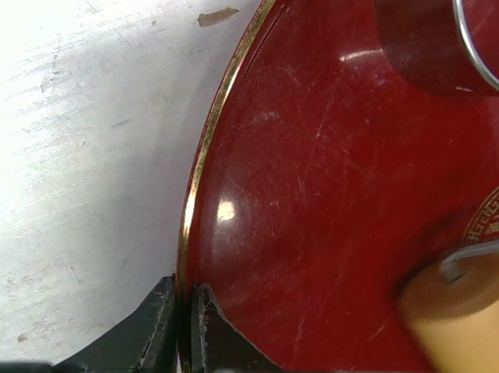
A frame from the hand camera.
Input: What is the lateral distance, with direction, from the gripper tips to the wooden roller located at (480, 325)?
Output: Right 0.101 meters
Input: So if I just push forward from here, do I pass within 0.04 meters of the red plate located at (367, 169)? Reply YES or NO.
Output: NO
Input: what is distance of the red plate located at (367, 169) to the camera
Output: Roughly 0.149 meters
